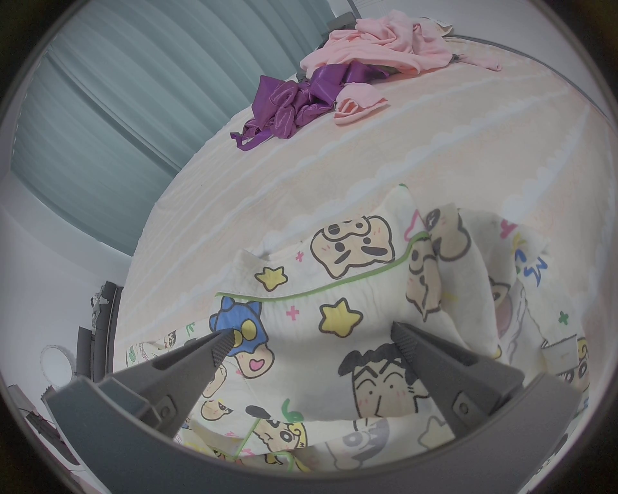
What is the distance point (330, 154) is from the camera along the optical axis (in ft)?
0.513

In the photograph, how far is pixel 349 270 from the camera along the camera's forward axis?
88 millimetres

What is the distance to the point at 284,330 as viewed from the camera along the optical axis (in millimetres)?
93

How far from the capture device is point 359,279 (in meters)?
0.082

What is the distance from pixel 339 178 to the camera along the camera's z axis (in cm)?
13.6

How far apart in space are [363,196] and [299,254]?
0.208 feet

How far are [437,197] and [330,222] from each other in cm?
7.5

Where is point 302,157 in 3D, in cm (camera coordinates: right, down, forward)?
(-0.7, -10.4, 17.8)

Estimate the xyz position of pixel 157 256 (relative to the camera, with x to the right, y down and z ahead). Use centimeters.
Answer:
(-37.9, 2.4, 32.9)

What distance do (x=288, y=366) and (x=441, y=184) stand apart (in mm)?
151

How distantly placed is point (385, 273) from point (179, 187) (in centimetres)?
80.8

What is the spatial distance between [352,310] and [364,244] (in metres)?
0.036

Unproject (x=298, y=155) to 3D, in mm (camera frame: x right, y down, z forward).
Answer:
(-12, -109, 183)

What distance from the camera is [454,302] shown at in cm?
5.1

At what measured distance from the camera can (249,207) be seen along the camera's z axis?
18.1 cm

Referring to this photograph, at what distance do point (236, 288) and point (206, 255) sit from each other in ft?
0.381

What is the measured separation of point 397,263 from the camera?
0.074 m

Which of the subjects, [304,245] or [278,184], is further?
[278,184]

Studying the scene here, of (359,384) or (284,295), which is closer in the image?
(359,384)

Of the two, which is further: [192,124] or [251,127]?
[192,124]

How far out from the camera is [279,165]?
19.4cm

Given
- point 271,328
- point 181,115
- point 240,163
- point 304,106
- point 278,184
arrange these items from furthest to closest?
point 181,115
point 240,163
point 304,106
point 278,184
point 271,328

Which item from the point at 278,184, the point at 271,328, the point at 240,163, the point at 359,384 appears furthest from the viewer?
the point at 240,163
